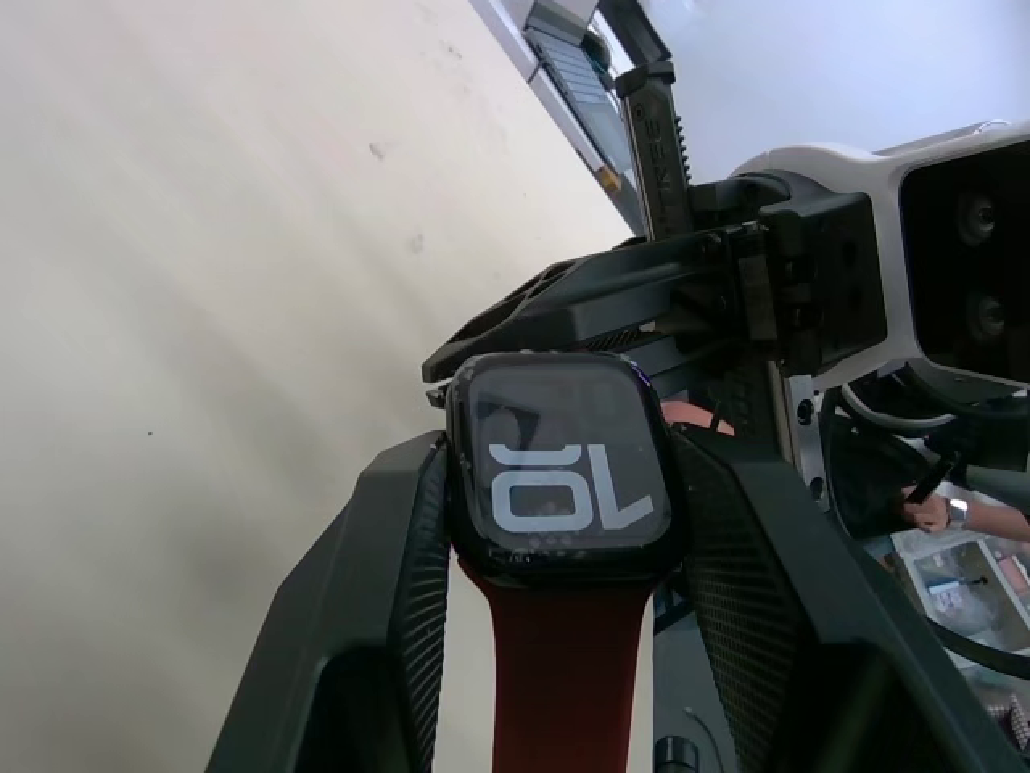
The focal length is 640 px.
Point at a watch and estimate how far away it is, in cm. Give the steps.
Location: (567, 514)
Edges: (461, 564), (679, 561)
Span in the image = √((679 - 461)² + (564 - 561)²) = 218 px
True span ≈ 2.8 cm
Depth = focal length · true span / span in the image = 640 · 2.8 / 218 = 8.2 cm
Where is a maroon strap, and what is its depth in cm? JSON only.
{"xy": [564, 643], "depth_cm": 8.8}
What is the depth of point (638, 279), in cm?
12.1
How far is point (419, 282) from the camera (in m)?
0.25
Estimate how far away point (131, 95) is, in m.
0.18
